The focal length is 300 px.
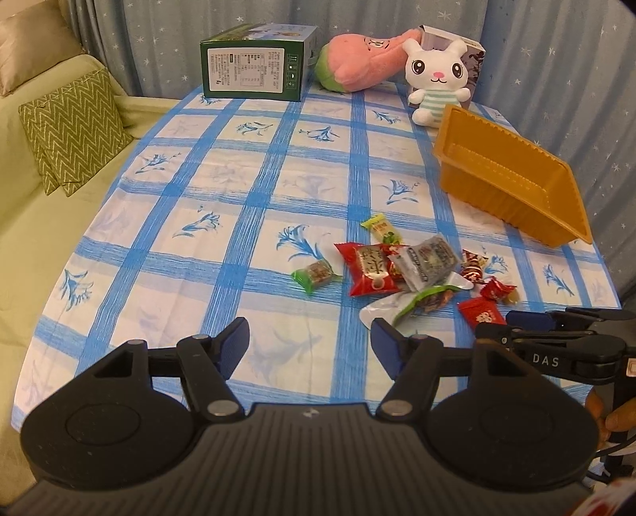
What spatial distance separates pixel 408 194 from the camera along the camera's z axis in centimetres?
37.9

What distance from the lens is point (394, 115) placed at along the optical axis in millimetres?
524

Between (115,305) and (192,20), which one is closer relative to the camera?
(115,305)

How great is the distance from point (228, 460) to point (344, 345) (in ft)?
0.70

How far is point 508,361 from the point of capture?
70mm

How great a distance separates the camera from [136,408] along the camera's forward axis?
2.09 inches

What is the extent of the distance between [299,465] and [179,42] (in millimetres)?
1256

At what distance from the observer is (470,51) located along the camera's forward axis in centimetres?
43.0

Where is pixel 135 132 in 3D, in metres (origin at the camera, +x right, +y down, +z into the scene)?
(-0.734, -0.498, 1.016)

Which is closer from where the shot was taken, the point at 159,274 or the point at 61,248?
the point at 159,274

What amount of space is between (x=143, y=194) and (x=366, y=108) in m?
0.43

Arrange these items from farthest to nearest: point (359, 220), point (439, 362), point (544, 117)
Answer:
point (544, 117), point (359, 220), point (439, 362)

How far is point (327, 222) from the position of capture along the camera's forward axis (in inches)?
13.23

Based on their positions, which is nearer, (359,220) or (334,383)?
(334,383)

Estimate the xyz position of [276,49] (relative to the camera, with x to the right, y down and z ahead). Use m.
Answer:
(-0.062, -0.366, 0.444)

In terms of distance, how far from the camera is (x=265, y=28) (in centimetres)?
52.7

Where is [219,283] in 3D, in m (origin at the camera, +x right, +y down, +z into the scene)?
(-0.088, 0.031, 0.278)

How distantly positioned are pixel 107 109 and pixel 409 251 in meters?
1.19

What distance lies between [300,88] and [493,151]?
378 millimetres

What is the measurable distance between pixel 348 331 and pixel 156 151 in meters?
0.39

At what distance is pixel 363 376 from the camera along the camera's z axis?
232mm

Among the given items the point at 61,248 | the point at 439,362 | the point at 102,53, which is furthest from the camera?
the point at 102,53

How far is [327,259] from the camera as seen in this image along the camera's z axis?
30.5 centimetres
